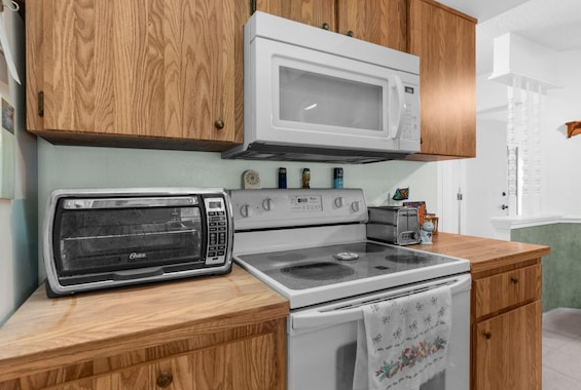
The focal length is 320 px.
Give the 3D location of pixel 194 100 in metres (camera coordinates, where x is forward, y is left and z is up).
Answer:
(1.12, 0.33, 0.33)

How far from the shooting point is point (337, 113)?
1.34m

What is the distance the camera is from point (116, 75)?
39.9 inches

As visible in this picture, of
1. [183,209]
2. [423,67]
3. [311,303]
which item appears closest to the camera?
[311,303]

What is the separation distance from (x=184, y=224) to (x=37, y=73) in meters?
0.61

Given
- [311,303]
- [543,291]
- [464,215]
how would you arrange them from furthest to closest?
[464,215] → [543,291] → [311,303]

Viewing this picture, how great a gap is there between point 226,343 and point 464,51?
194 cm

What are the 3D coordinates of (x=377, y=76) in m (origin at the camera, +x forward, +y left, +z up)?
(1.39, -0.38, 0.52)

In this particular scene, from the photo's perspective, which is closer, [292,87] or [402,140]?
[292,87]

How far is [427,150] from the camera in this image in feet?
5.52

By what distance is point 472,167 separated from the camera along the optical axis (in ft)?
12.0

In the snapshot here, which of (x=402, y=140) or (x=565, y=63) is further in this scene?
(x=565, y=63)

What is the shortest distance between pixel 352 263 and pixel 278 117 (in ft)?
2.11

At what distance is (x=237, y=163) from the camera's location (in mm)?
1511

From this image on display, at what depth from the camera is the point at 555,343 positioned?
8.32 ft

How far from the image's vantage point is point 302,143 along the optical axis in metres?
1.22

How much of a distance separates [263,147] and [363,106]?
498 mm

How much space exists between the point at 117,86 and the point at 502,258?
5.34ft

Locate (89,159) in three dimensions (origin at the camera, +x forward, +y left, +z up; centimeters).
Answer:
(126, 78, 14)

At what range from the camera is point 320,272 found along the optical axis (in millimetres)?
1150

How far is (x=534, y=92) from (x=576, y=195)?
1084mm

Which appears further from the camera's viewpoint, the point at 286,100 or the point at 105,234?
the point at 286,100

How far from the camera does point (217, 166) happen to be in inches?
57.8
